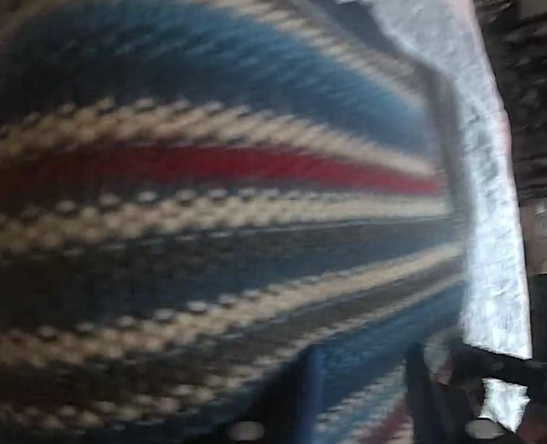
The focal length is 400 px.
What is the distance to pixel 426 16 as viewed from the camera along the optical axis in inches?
15.19

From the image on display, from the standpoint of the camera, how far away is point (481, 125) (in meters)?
0.466

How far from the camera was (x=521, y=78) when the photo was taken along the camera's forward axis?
6.144 ft

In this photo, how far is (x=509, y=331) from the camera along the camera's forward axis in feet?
1.506

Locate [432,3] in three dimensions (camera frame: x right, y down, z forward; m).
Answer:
(0.182, -0.281, 0.413)

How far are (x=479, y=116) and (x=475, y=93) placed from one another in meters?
0.035

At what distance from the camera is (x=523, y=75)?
1.867 meters

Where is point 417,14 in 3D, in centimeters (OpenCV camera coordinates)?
(14.1, -22.8, 36.3)

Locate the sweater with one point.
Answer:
(208, 203)

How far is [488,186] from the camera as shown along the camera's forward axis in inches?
17.79

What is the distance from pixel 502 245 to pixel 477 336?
17.9cm

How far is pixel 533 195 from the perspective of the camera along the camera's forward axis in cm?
180.4

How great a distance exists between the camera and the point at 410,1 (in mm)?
357
